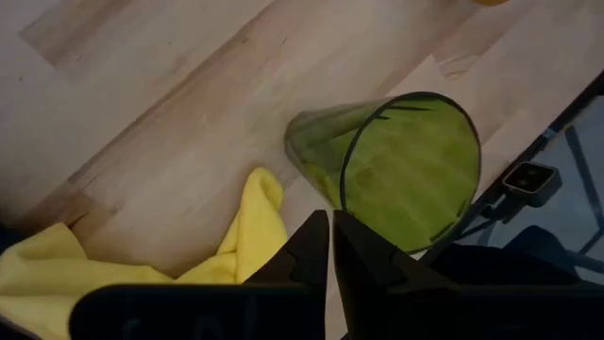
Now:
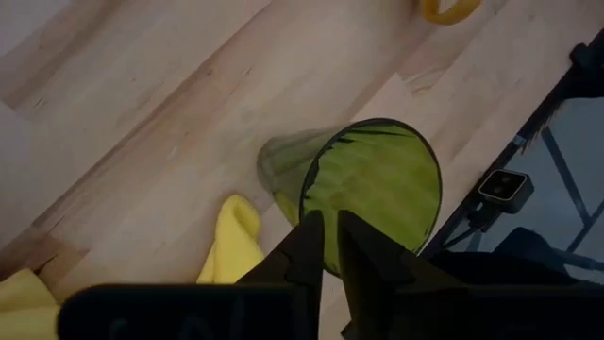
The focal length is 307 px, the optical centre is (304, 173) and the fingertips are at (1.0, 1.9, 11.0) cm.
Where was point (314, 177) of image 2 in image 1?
[353, 149]
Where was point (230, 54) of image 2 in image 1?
[266, 23]
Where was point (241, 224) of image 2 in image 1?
[265, 196]
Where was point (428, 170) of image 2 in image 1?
[465, 149]
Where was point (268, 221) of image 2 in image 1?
[291, 194]
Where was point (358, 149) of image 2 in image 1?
[389, 127]
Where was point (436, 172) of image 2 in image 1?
[476, 149]
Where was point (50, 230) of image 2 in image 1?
[84, 187]
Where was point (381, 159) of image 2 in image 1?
[414, 136]
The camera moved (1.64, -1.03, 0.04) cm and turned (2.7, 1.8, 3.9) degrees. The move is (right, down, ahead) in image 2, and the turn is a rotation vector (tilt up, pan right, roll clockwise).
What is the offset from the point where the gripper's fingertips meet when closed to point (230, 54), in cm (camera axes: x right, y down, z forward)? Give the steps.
Match in image 1: (266, 23)
Lens distortion: small
Corrected for the turn = (266, 23) rotated by (-2.7, -1.8, -3.9) degrees = (248, 43)
Disparity in x = 248 - 230 = 18 px
Pixels from centre = 248 - 304 = -56 px
Depth = (focal length * move right - pixels from centre * move ahead) / disparity = (307 * 1.64 - (-56) * 0.04) / 18 = (503.48 - (-2.24)) / 18 = 505.72 / 18 = 28.1 cm
Right of the camera = (x - centre x) * depth / focal length = (230 - 304) * 28.1 / 307 = -6.8 cm
Down from the camera = (y - centre y) * depth / focal length = (54 - 173) * 28.1 / 307 = -10.9 cm
Offset = (right, down, depth) - fingertips = (-6.8, -10.9, 28.1) - (1.0, 1.9, 11.0) = (-7.8, -12.8, 17.1) cm
Between the fingers? no
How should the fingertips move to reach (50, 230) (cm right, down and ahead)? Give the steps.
Match in image 1: (84, 187)
Lens distortion: small
Corrected for the turn = (84, 187) rotated by (-2.7, -1.8, -3.9) degrees = (70, 218)
Disparity in x = 70 - 50 = 20 px
Pixels from centre = 70 - 304 = -234 px
Depth = (focal length * move right - pixels from centre * move ahead) / disparity = (307 * 1.64 - (-234) * 0.04) / 20 = (503.48 - (-9.36)) / 20 = 512.84 / 20 = 25.6 cm
Right of the camera: about -21.5 cm
Down from the camera: about 4.9 cm
Offset = (right, down, depth) - fingertips = (-21.5, 4.9, 25.6) - (1.0, 1.9, 11.0) = (-22.5, 3.0, 14.6) cm
Between the fingers? no
